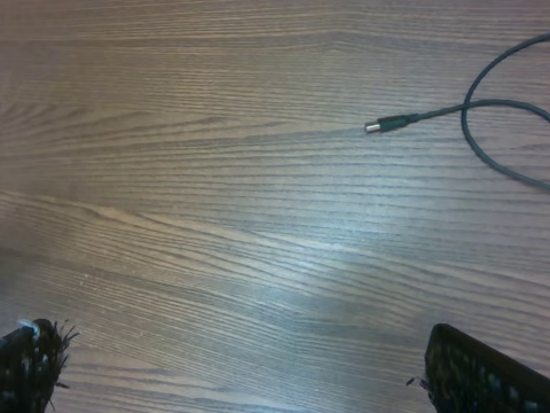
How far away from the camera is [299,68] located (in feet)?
1.313

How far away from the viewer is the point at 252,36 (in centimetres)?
41.5

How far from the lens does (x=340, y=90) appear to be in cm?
38.9

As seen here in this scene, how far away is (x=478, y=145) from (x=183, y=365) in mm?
366

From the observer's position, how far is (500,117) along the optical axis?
0.355 m

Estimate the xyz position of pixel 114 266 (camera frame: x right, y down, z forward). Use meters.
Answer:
(-0.188, 0.070, 0.419)

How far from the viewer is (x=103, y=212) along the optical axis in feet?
1.411

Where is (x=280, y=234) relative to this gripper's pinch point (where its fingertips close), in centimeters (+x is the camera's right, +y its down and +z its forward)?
(1.2, -0.6, 29.0)

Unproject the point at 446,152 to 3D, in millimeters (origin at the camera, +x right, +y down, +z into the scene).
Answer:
(161, -51, 362)

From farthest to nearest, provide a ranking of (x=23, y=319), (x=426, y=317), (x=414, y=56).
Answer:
(x=23, y=319) → (x=414, y=56) → (x=426, y=317)

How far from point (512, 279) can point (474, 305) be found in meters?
0.039

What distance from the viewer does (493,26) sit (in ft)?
1.198

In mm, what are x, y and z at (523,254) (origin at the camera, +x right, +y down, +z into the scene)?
(216, 42, 340)

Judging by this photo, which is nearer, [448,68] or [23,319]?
[448,68]

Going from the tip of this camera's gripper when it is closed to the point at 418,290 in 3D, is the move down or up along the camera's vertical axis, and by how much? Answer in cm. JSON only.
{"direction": "down", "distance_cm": 4.3}

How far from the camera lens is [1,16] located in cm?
50.0

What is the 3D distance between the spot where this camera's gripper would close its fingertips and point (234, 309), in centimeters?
30.2

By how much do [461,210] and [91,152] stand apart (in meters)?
0.414

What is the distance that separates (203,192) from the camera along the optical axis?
40.7cm

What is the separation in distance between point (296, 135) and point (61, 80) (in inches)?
12.74

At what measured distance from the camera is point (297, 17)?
407 millimetres

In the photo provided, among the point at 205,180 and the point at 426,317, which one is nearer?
the point at 426,317

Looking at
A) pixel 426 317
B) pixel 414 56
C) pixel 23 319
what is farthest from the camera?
pixel 23 319

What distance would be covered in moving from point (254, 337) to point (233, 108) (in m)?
0.246

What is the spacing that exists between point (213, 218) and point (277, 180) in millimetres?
81

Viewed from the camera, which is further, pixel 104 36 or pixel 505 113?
pixel 104 36

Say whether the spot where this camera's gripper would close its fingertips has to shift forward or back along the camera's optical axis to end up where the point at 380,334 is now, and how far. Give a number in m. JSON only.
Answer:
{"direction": "forward", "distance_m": 0.261}
